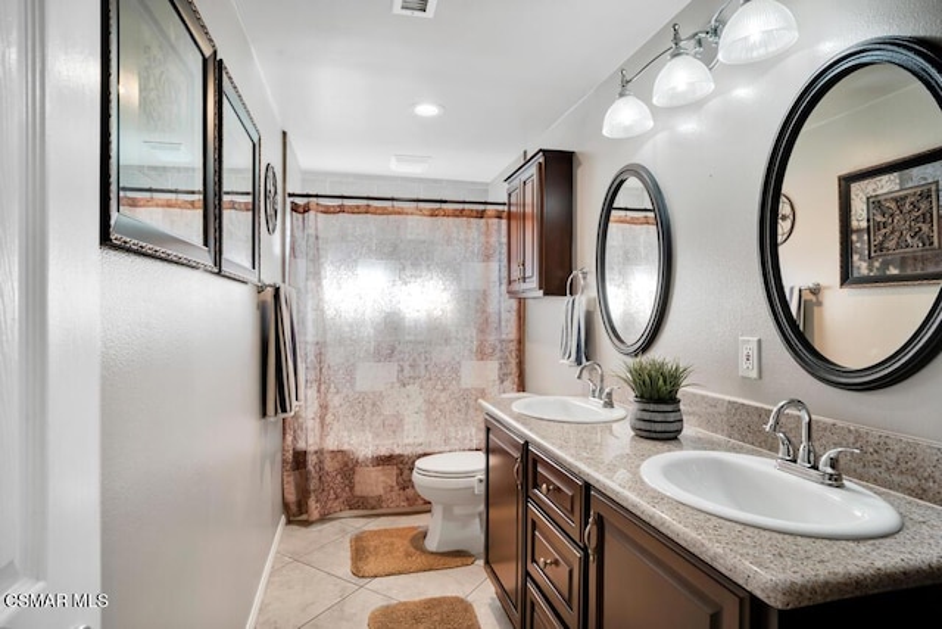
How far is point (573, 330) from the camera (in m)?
2.598
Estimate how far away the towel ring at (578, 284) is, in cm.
273.8
